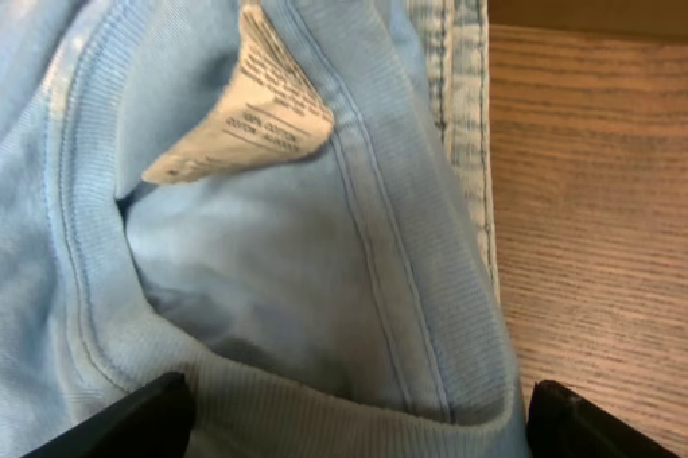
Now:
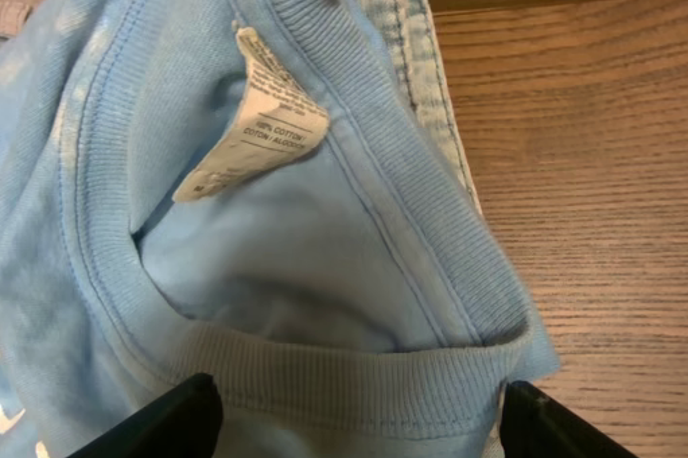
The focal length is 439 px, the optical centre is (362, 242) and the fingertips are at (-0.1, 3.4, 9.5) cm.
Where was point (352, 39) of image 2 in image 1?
[374, 39]
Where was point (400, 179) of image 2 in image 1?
[402, 206]
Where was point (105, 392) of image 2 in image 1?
[49, 362]
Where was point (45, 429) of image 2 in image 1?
out of view
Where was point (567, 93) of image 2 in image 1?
[625, 141]
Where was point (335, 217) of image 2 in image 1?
[322, 233]
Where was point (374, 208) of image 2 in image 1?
[367, 232]
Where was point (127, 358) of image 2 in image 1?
[73, 332]
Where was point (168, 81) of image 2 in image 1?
[164, 49]
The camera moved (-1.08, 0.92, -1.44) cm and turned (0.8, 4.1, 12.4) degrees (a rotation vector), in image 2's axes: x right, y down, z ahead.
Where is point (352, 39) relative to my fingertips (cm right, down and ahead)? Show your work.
In image 1: (374, 39)
Lens distortion: small
With the camera's turn undone = (374, 39) rotated by (-0.8, -4.1, -12.4) degrees = (300, 51)
Disparity in x = 300 - 352 = -52 px
Pixels from centre = 300 - 362 = -62 px
Depth = (focal length · move right - pixels from centre · move ahead) / disparity = (439 · (-1.08) - (-62) · (-1.44)) / (-52) = (-474.12 - 89.28) / (-52) = -563.4 / (-52) = 10.8 cm
Right of the camera = (x - centre x) · depth / focal length = (352 - 362) · 10.8 / 439 = -0.2 cm
Down from the camera = (y - centre y) · depth / focal length = (39 - 242) · 10.8 / 439 = -5.0 cm
Offset = (right, down, depth) - fingertips = (-0.2, -5.0, 10.8) - (-0.1, 3.4, 9.5) = (-0.1, -8.4, 1.3) cm
Between the fingers? no
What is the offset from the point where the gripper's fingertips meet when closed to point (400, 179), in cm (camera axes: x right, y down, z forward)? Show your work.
In image 1: (402, 206)
Lens distortion: small
With the camera's turn undone = (402, 206) rotated by (-0.8, -4.1, -12.4) degrees = (363, 208)
Disparity in x = 363 - 400 = -37 px
Pixels from centre = 363 - 362 = 1 px
Depth = (focal length · move right - pixels from centre · move ahead) / disparity = (439 · (-1.08) - 1 · (-1.44)) / (-37) = (-474.12 - (-1.44)) / (-37) = -472.68 / (-37) = 12.8 cm
Right of the camera = (x - centre x) · depth / focal length = (400 - 362) · 12.8 / 439 = 1.1 cm
Down from the camera = (y - centre y) · depth / focal length = (179 - 242) · 12.8 / 439 = -1.8 cm
Offset = (right, down, depth) - fingertips = (1.1, -1.8, 12.8) - (-0.1, 3.4, 9.5) = (1.2, -5.2, 3.3) cm
Between the fingers? no
